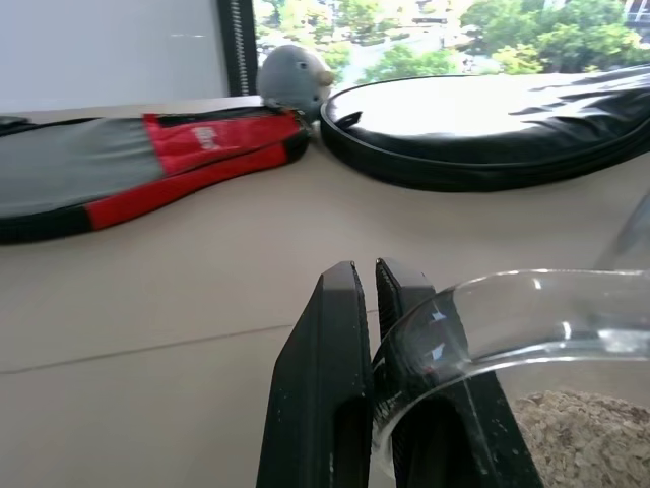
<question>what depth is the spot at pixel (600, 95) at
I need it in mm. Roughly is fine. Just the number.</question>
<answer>331</answer>
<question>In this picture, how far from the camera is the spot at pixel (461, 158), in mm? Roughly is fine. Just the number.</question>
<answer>278</answer>
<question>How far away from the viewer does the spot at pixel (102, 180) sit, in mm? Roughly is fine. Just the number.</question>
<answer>259</answer>
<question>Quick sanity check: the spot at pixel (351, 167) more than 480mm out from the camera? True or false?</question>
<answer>false</answer>
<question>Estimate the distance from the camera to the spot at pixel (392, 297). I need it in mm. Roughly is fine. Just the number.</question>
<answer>82</answer>
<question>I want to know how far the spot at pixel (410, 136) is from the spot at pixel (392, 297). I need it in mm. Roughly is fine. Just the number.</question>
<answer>236</answer>
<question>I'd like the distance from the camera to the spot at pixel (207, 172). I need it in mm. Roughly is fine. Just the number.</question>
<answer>282</answer>
